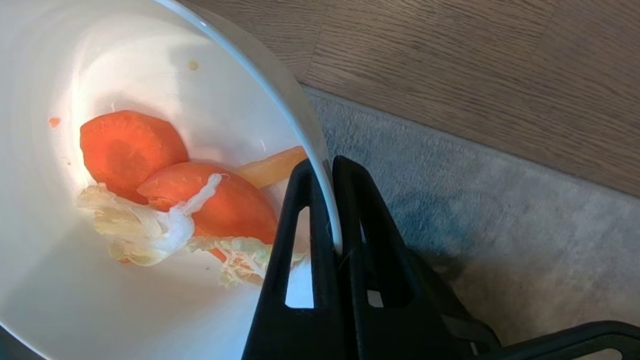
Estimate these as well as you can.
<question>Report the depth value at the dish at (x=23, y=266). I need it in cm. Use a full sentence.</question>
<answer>Measured from the camera, the dish at (x=23, y=266) is 13.0 cm away.</answer>
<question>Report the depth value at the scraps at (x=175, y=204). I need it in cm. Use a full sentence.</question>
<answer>The scraps at (x=175, y=204) lies at roughly 12.2 cm from the camera.</answer>
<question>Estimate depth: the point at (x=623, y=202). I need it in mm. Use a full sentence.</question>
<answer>Looking through the camera, the point at (x=623, y=202) is about 711 mm away.</answer>
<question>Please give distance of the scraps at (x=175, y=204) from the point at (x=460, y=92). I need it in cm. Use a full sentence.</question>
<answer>The 3D distance between the scraps at (x=175, y=204) and the point at (x=460, y=92) comes to 61.6 cm.</answer>
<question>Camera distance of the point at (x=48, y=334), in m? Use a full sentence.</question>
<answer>In this image, the depth of the point at (x=48, y=334) is roughly 0.130 m.</answer>
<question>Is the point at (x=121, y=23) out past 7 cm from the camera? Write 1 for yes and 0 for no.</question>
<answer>1</answer>
